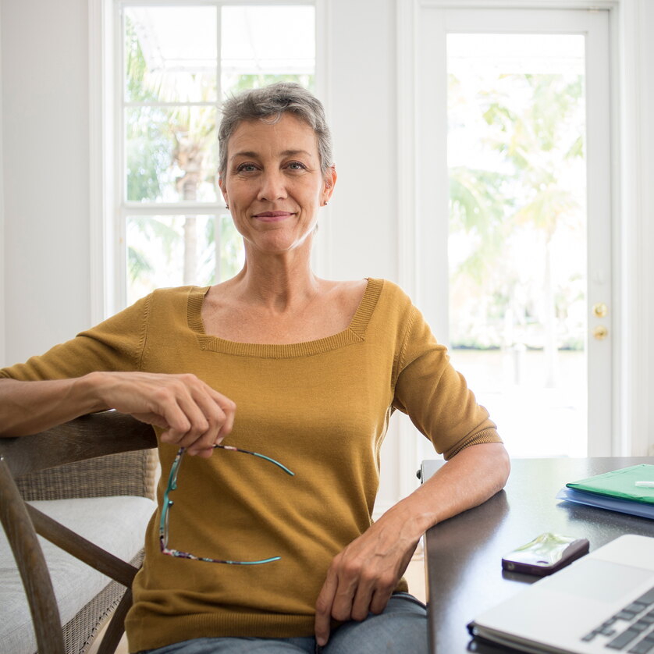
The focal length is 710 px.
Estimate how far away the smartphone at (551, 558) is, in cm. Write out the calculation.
Edges: (502, 569), (589, 542)
Actual span across the view ≈ 10.1 cm
Span in pixels = √((589 − 502)² + (569 − 542)²) = 91 px
Distance = focal length × actual span ÷ span in pixels = 710 × 10.1 ÷ 91 = 78.8 cm
